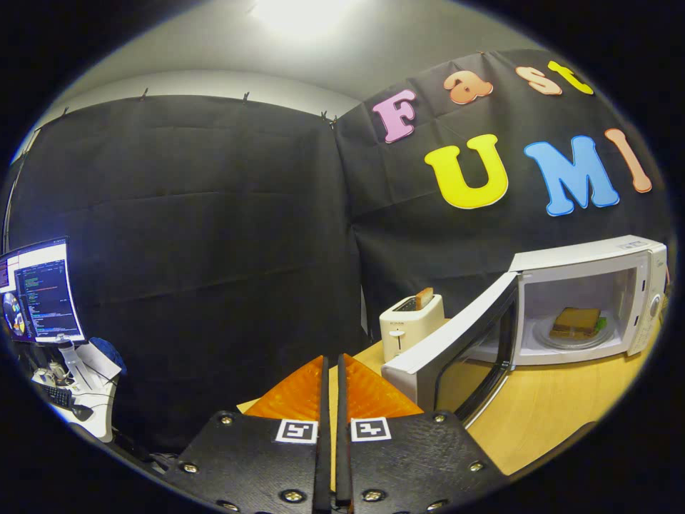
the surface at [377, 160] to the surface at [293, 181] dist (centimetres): 42.4
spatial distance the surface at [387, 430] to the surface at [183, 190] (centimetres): 93.2
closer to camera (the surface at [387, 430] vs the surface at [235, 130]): surface at [387, 430]
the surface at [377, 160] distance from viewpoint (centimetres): 104.5
